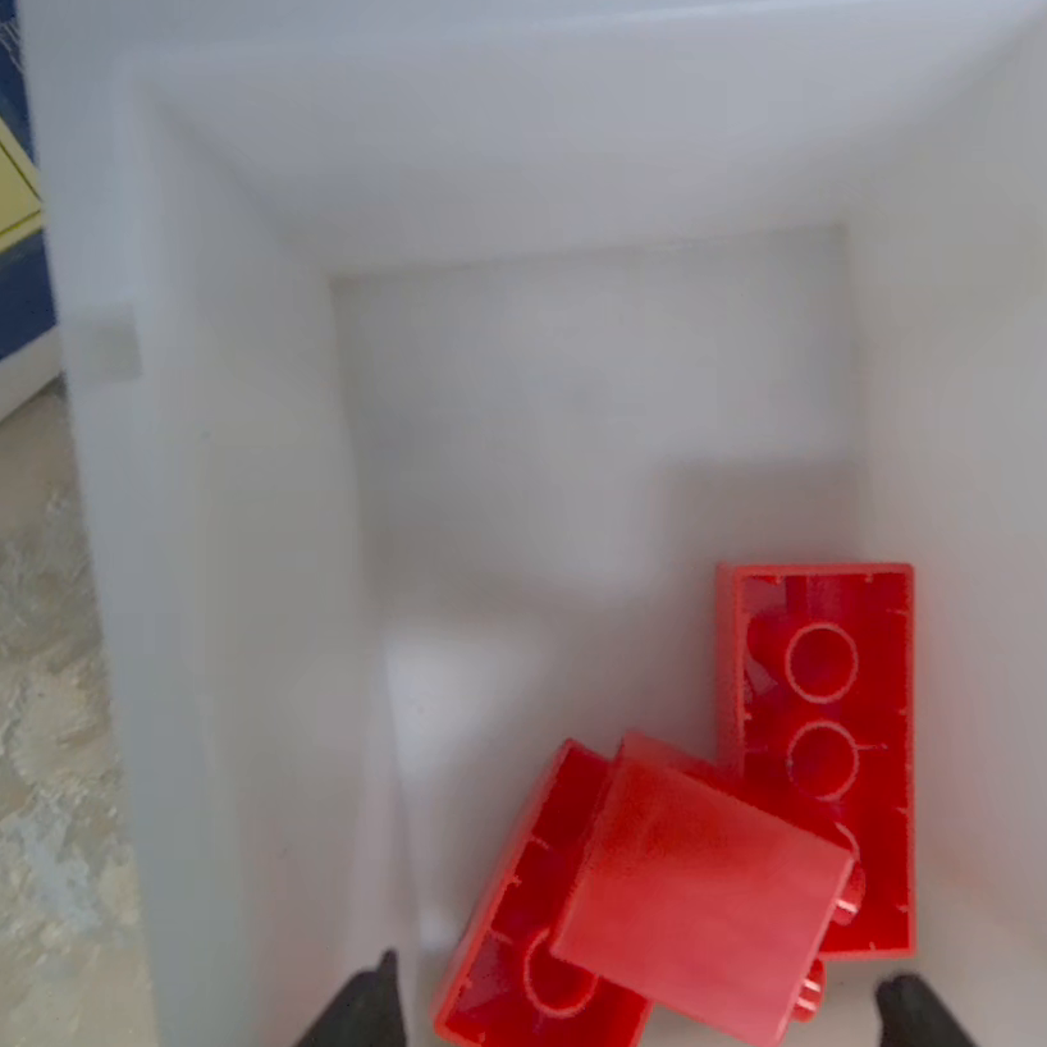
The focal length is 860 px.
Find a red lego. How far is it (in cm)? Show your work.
Pixel: (707, 900)
Opposite edges: (588, 843), (819, 941)
Apparent size = √((819 - 588)² + (941 - 843)²) = 251 px
Physical size ≈ 3.7 cm
Depth = focal length × physical size / apparent size = 860 × 3.7 / 251 = 12.7 cm
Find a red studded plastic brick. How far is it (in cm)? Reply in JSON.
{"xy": [527, 1013], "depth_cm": 13.9}
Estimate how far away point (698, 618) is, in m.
0.164
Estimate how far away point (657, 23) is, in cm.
9.2
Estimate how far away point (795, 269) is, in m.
0.163
